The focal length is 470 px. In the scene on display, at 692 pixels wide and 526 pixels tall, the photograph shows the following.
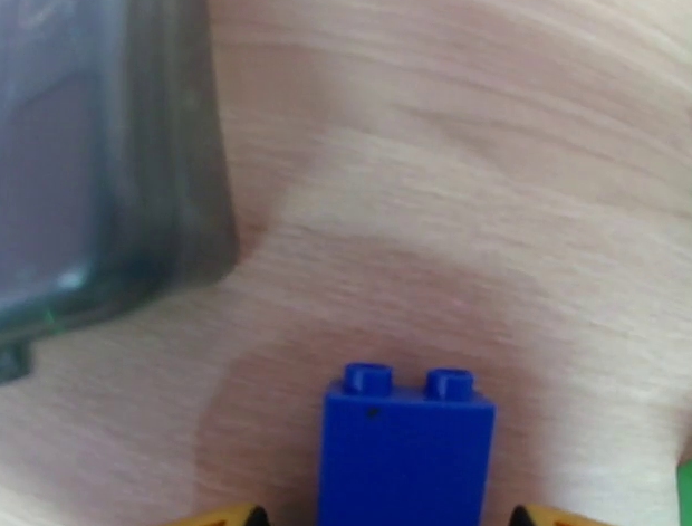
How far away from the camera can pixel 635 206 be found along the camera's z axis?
95 mm

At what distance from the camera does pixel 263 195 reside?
3.83 inches

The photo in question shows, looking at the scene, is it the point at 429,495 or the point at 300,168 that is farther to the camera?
the point at 300,168

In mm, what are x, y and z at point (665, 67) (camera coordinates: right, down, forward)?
(86, -57, 97)

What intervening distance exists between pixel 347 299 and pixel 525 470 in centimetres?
5.6

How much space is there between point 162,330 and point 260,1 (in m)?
0.08

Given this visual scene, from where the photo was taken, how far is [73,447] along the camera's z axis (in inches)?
3.74

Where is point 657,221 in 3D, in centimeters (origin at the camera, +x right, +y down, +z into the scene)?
(7.5, -1.2, 9.5)

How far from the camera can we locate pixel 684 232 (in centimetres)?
9.5

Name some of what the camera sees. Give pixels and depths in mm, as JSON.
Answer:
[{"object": "organizer box", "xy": [69, 149], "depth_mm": 41}, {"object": "tall blue brick", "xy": [404, 484], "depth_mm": 77}]

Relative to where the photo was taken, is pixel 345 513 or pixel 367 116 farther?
pixel 367 116

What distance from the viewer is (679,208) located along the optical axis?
95 millimetres

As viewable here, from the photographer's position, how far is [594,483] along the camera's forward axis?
9.2cm

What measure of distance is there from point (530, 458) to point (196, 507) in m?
0.08

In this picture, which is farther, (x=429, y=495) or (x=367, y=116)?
(x=367, y=116)

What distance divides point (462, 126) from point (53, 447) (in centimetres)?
12.7

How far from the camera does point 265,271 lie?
0.10 metres

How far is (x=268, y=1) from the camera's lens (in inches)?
3.95
